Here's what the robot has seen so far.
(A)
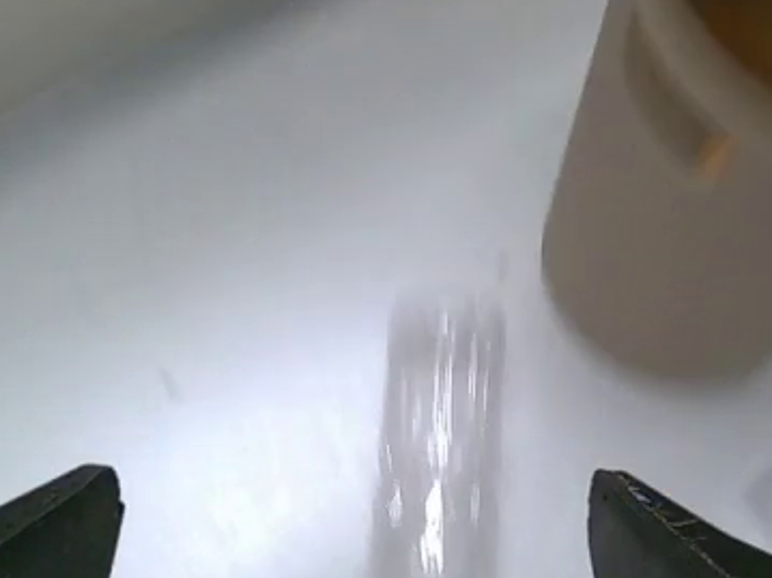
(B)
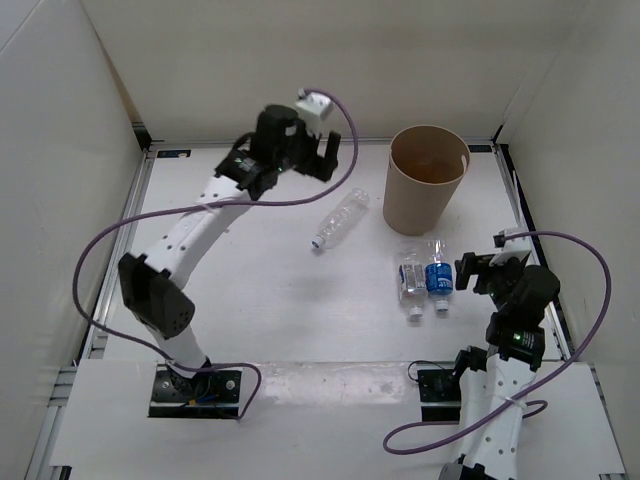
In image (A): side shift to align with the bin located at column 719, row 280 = 147 millimeters to the right
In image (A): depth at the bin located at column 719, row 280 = 354 millimeters
